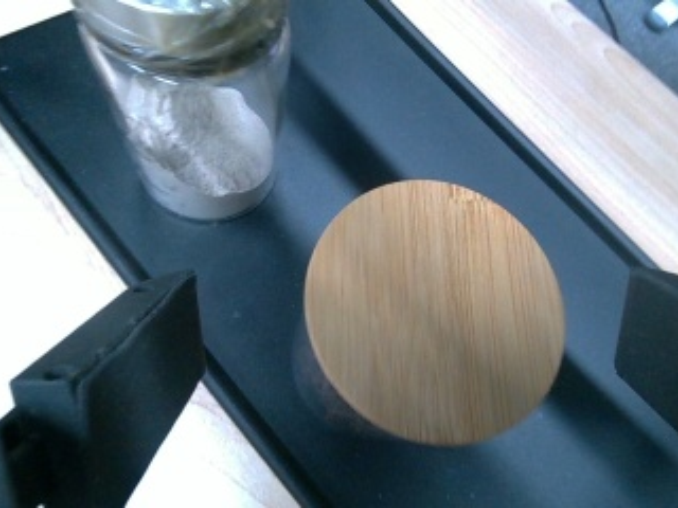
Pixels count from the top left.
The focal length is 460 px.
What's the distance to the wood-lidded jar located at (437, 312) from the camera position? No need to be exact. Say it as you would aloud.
eleven centimetres
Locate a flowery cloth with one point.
not visible
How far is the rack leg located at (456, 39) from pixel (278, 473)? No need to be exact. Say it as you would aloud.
not found
